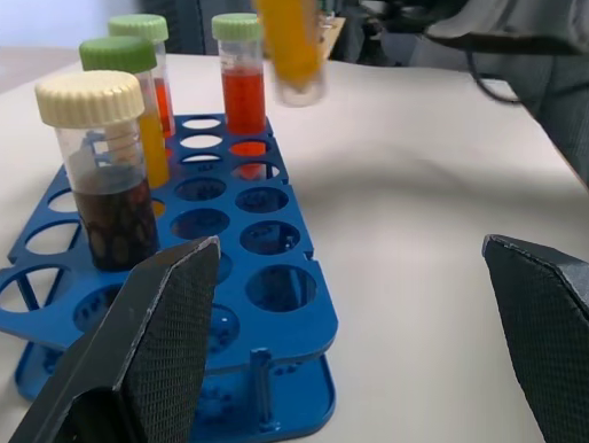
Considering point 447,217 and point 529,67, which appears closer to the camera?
point 447,217

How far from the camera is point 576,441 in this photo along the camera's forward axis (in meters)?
0.068

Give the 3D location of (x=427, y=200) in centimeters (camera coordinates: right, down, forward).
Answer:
(9.8, -1.6, 32.9)

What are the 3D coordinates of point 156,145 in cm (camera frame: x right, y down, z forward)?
(-7.3, -4.1, 24.3)

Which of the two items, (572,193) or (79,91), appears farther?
(572,193)

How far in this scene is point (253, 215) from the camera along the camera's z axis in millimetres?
225

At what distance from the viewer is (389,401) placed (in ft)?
0.618

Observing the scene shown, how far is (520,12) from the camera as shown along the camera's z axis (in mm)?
250

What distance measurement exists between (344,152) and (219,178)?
0.167 m

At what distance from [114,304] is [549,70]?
2.592ft

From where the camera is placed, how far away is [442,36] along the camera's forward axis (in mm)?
251

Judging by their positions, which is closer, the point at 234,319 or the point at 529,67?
the point at 234,319

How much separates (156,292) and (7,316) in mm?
131

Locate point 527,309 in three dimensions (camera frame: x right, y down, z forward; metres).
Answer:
(0.043, 0.016, 0.081)

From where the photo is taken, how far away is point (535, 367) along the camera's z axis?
3.11 inches

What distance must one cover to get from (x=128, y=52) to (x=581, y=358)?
0.212 metres

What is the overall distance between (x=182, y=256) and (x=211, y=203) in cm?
15.1

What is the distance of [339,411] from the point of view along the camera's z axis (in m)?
0.185

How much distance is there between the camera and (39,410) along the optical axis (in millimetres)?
57

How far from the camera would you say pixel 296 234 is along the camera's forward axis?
0.704 ft

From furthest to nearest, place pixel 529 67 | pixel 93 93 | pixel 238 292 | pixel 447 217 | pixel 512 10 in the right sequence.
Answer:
pixel 529 67 > pixel 447 217 > pixel 512 10 > pixel 238 292 > pixel 93 93

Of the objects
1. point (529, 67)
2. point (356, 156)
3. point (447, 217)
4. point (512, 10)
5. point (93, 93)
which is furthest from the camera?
point (529, 67)

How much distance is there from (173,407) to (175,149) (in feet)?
0.783
